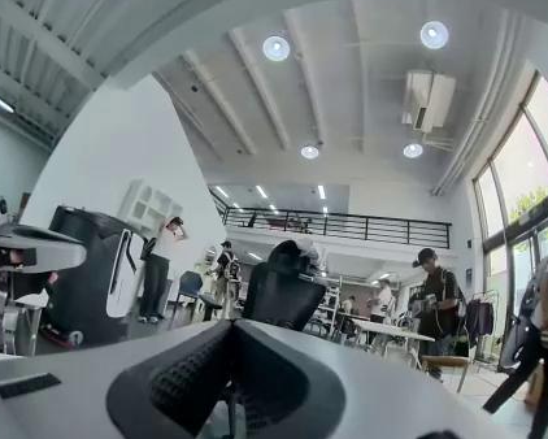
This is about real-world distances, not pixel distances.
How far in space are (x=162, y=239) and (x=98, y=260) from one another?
4.789ft

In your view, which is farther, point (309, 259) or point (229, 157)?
point (229, 157)

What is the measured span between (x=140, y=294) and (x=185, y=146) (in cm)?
268.2

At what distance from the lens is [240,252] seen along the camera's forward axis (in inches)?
285.04

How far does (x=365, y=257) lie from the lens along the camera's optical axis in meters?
5.535

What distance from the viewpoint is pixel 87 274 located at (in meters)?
1.012

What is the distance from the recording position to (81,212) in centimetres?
108.2

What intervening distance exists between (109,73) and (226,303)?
4.352 meters

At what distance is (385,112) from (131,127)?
603.7 cm

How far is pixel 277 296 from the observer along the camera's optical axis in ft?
3.145

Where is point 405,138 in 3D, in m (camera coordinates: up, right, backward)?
(2.429, 4.086, -5.403)

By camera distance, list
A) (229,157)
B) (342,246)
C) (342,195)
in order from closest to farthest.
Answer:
(342,246) < (342,195) < (229,157)

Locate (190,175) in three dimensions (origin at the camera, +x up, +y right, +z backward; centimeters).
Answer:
(85.2, -158.8, -348.1)

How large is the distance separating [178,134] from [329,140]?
199.87 inches

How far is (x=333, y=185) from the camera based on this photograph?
22.084 feet

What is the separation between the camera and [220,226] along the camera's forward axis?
4.708m

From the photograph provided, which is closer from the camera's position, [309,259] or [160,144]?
[309,259]

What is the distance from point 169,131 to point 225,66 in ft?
10.340

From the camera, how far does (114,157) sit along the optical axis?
1830 millimetres

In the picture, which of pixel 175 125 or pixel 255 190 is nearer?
pixel 175 125

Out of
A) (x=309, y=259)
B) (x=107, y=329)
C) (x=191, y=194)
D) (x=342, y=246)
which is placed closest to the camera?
(x=309, y=259)

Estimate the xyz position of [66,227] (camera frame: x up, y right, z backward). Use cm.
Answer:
(-6.4, -167.0, -106.0)

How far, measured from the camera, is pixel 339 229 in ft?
20.213
